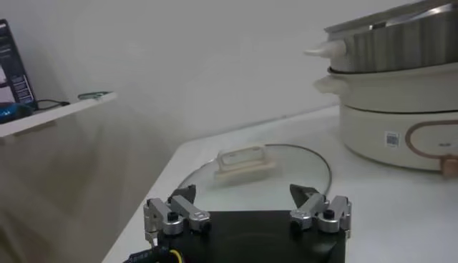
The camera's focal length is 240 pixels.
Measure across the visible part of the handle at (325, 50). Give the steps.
Actual span: about 6.8 cm
Endpoints: (304, 53), (345, 48)
Apparent span = sqrt((345 - 304)^2 + (53 - 48)^2) = 41 px
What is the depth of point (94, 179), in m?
0.870
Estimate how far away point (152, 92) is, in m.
0.744
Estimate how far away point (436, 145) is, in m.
0.295
